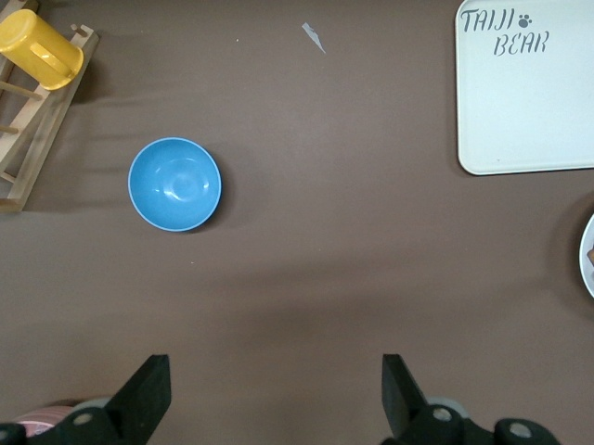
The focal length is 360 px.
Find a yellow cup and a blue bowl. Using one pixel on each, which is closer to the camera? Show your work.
Yellow cup: pixel (32, 44), depth ≈ 44.4 cm
Blue bowl: pixel (174, 178), depth ≈ 54.8 cm
Compare the depths: 44.4 < 54.8
Closer: yellow cup
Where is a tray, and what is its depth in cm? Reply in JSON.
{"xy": [524, 51], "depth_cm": 53.9}
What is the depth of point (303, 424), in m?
0.598
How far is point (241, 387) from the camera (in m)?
0.593
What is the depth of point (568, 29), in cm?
53.5
